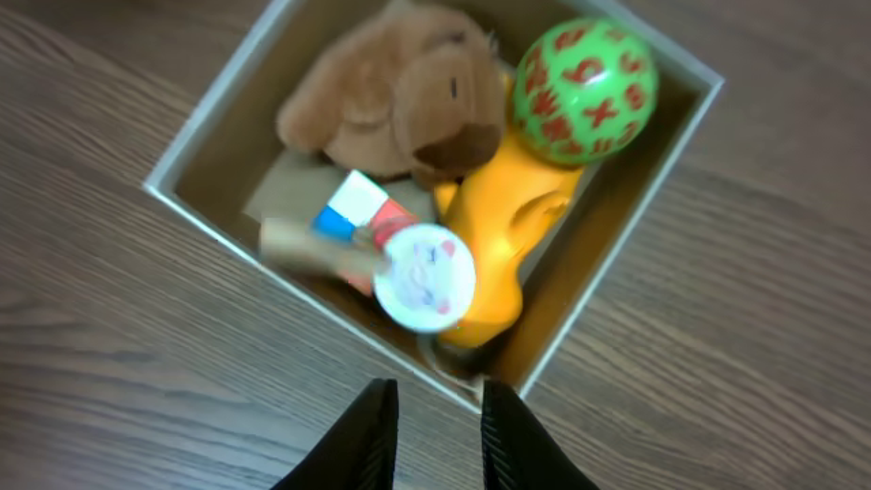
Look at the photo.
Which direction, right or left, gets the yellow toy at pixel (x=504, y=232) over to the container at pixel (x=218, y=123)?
left
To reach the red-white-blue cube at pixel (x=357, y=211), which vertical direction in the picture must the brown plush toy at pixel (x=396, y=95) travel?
down
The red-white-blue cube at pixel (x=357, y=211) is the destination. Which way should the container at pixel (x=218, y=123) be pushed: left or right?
right
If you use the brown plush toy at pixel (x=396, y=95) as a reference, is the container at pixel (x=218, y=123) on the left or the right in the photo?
left
